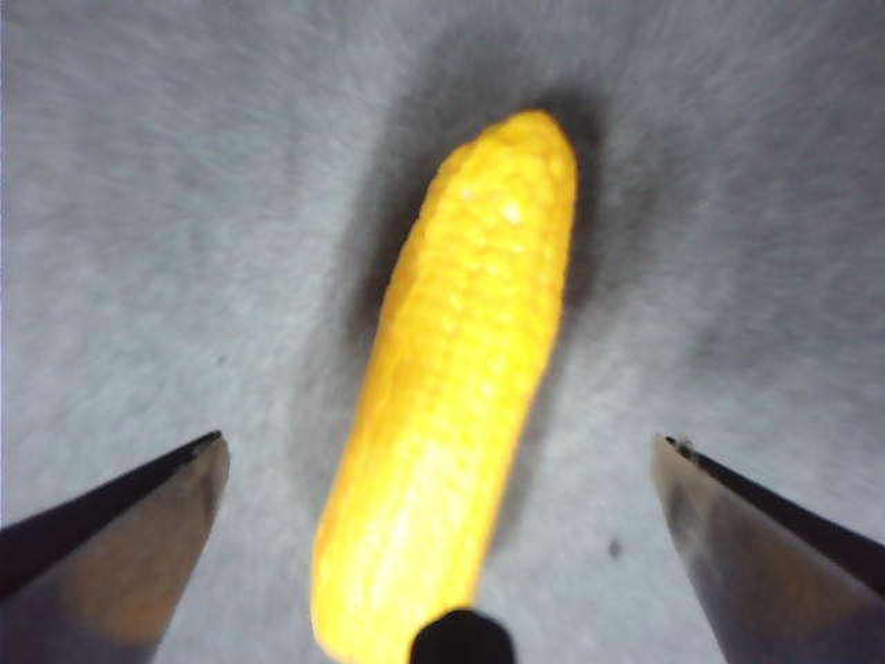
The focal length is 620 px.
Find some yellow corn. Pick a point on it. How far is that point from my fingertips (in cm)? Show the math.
Where the fingertips would meet: at (452, 450), depth ≈ 13.4 cm
Yellow corn: at (472, 307), depth ≈ 12.8 cm
Forward = object depth - fingertip depth = 12.8 - 13.4 = -0.6 cm
Right of the fingertips ≈ 0.4 cm
Down from the fingertips ≈ -3.0 cm
Distance = √(forward² + right² + down²) = √((-0.6)² + 0.4² + (-3.0)²) = 3.1 cm
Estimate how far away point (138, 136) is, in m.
0.162
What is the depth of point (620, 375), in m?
0.165
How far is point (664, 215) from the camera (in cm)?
15.3
